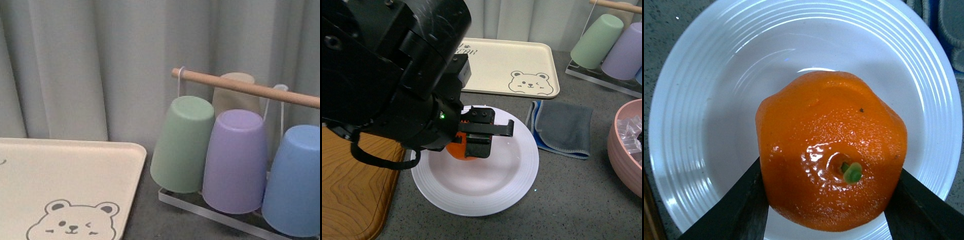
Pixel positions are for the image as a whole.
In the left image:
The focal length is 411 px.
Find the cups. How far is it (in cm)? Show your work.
Location: (238, 163)
Endpoints: (231, 213), (242, 109)
Apparent span = sqrt((242 - 231)^2 + (213 - 109)^2) = 105 px
Real span: about 12.2 cm
Depth = focal length * real span / apparent span = 411 * 12.2 / 105 = 47.8 cm
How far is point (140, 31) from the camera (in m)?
0.61
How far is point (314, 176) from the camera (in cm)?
41.8
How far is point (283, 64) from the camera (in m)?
0.65
